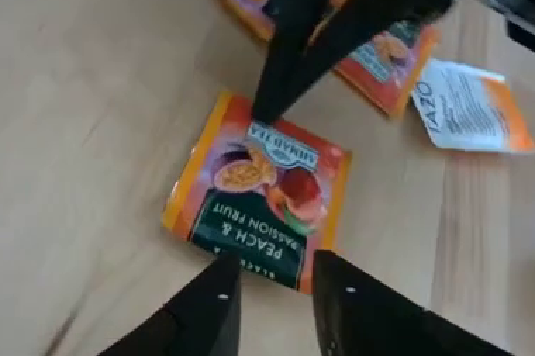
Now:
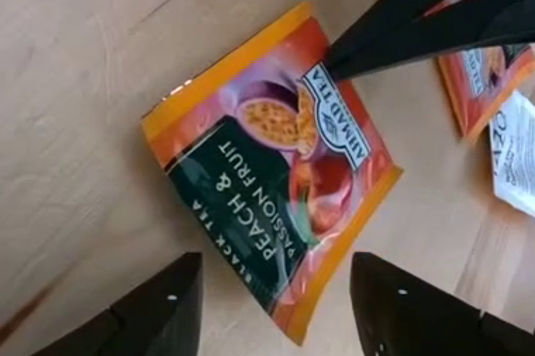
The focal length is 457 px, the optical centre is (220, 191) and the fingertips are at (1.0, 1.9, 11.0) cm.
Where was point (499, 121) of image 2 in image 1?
[422, 90]
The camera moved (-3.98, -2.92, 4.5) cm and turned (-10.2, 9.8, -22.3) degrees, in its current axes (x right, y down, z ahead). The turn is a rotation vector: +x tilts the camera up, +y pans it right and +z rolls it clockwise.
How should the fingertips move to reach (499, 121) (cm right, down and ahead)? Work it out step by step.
Match in image 1: (422, 90)
Lens distortion: small
Without the rotation = (422, 90) rotated by (10.2, -9.8, 22.3) degrees = (379, 81)
Parallax in x = 379 - 499 = -120 px
Pixels from centre = 379 - 220 = 159 px
Depth = (focal length * move right - pixels from centre * move ahead) / parallax = (457 * (-3.98) - 159 * 4.5) / (-120) = (-1818.86 - 715.5) / (-120) = -2534.36 / (-120) = 21.1 cm
Right of the camera = (x - centre x) * depth / focal length = (499 - 220) * 21.1 / 457 = 12.9 cm
Down from the camera = (y - centre y) * depth / focal length = (121 - 191) * 21.1 / 457 = -3.2 cm
From the fingertips = (right, down, depth) - fingertips = (12.9, -3.2, 21.1) - (1.0, 1.9, 11.0) = (11.9, -5.1, 10.1) cm
Between the fingers? no
